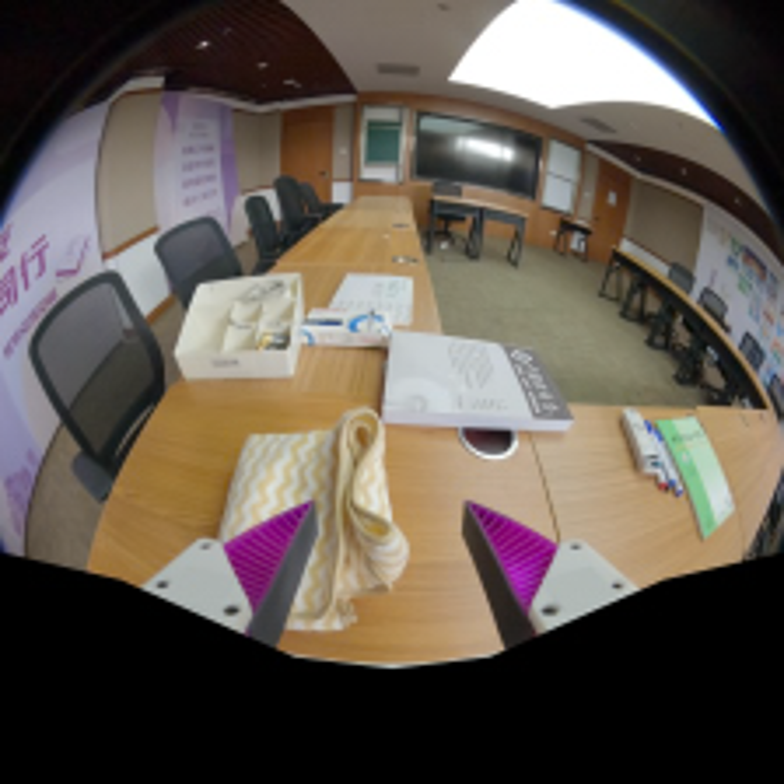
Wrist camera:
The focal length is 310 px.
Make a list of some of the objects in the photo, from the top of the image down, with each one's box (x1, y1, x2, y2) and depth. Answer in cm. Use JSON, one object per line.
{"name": "large black screen", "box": [413, 112, 542, 200], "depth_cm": 389.2}
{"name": "wooden door", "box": [588, 158, 630, 262], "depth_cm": 381.0}
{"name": "black mesh office chair", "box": [273, 175, 318, 248], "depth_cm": 193.9}
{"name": "black mesh office chair", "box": [298, 182, 343, 220], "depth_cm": 253.5}
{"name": "black mesh office chair", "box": [245, 196, 284, 276], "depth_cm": 142.4}
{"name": "black mesh office chair", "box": [154, 217, 242, 308], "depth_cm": 100.9}
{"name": "white storage box", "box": [175, 273, 304, 378], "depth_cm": 49.3}
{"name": "thick white book", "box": [382, 332, 574, 430], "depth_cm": 44.8}

